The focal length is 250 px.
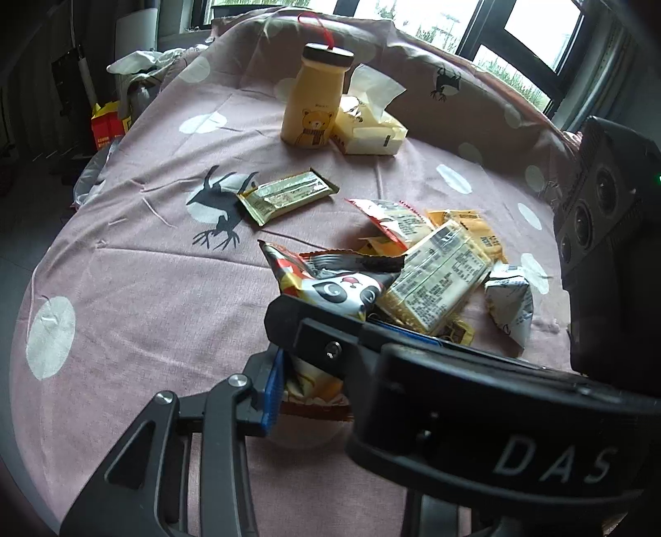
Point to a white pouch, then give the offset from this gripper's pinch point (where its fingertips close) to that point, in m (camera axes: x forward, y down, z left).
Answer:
(512,301), offset (0.057, -0.006, -0.166)

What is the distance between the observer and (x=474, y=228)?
0.771ft

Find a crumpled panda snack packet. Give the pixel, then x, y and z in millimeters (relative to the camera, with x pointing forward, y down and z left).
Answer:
(343, 289), at (106, 8, -5)

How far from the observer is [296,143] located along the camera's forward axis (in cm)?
29.4

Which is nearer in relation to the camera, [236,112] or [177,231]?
[177,231]

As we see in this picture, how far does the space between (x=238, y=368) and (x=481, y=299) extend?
0.223 metres

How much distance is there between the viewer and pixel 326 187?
9.49 inches

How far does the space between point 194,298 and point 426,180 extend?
308 mm

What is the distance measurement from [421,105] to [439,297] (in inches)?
17.97

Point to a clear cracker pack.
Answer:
(438, 281)

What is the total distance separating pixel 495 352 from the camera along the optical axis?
7.35 inches

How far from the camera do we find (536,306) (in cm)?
23.3

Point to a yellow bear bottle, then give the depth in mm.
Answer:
(310,107), 256 mm

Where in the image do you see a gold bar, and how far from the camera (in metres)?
[285, 198], 0.217 metres

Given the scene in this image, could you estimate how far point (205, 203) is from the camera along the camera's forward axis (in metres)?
0.199

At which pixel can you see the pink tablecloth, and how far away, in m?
(144,289), 0.142 m

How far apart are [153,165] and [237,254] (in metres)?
0.158

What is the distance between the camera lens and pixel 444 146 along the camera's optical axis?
45.4 centimetres

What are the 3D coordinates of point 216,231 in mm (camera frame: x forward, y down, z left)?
(188, -31, 93)

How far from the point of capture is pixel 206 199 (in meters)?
0.202

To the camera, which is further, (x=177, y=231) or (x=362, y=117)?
(x=362, y=117)

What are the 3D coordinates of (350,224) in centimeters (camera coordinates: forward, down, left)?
(23.2, -4.2, -1.8)

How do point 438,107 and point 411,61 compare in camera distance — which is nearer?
point 411,61
